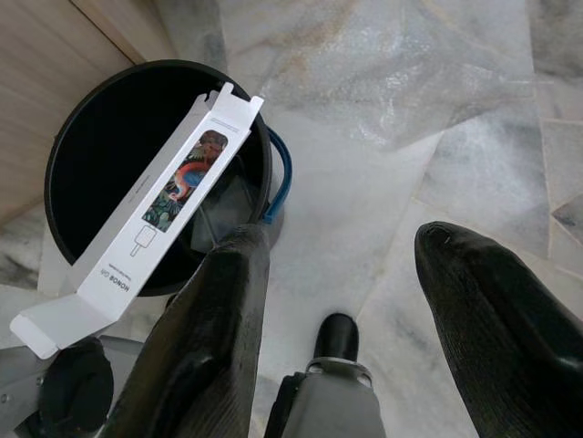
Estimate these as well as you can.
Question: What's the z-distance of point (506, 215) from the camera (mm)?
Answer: 653mm

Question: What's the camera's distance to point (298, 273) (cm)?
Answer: 68.1cm

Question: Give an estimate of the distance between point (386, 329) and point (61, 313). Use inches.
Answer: 19.7in

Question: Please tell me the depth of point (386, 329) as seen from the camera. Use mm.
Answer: 652mm

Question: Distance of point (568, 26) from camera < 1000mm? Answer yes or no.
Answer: yes

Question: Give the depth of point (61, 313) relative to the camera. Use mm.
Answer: 366mm

